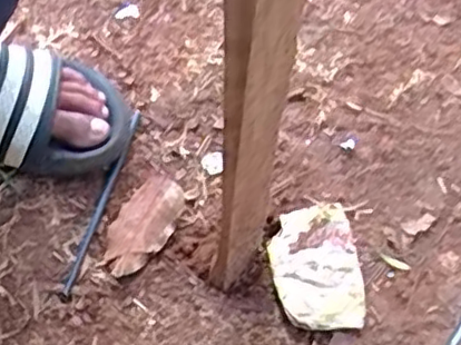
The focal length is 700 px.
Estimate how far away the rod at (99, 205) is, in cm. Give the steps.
Opposite edges: (137, 111), (63, 298)
Physical size ≈ 17.0 cm
Apparent size = √((137 − 63)² + (298 − 111)²) = 201 px
Distance from the camera = focal length × physical size ÷ apparent size = 700 × 17.0 ÷ 201 = 59.2 cm
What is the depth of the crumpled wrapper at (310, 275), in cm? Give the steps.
Opposite edges: (317, 203), (317, 331)
Physical size ≈ 10.1 cm
Apparent size = 331 − 203 = 128 px
Distance from the camera = focal length × physical size ÷ apparent size = 700 × 10.1 ÷ 128 = 55.2 cm
